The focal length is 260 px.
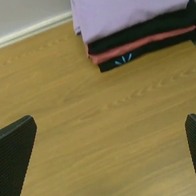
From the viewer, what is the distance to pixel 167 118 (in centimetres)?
47.8

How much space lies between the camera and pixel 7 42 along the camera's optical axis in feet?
2.303

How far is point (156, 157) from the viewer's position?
1.462 feet

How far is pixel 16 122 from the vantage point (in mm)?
136

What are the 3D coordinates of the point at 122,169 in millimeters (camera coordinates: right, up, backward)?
(43, -120, -450)

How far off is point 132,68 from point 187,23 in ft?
0.479

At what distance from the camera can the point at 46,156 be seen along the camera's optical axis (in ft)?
1.631

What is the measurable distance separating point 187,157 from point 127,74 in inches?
8.26

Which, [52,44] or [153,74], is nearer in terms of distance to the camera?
[153,74]

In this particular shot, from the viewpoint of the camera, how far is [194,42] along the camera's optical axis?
0.562 m

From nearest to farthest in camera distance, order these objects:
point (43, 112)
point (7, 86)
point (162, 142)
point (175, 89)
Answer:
point (162, 142), point (175, 89), point (43, 112), point (7, 86)

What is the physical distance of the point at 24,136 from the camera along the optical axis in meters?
0.138

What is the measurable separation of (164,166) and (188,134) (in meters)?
0.309

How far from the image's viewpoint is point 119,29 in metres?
0.526

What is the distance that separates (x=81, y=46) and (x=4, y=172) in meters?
0.535

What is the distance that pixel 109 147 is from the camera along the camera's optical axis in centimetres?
47.8

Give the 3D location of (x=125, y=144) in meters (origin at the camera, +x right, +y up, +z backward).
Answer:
(0.050, -0.084, -0.471)

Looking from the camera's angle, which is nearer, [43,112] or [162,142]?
[162,142]

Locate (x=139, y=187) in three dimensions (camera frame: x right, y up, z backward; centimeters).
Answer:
(6.8, -14.4, -42.8)

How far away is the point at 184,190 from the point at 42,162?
0.828 ft

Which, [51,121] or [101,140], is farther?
[51,121]

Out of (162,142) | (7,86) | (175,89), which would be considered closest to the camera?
(162,142)

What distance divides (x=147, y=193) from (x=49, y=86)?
1.006 ft
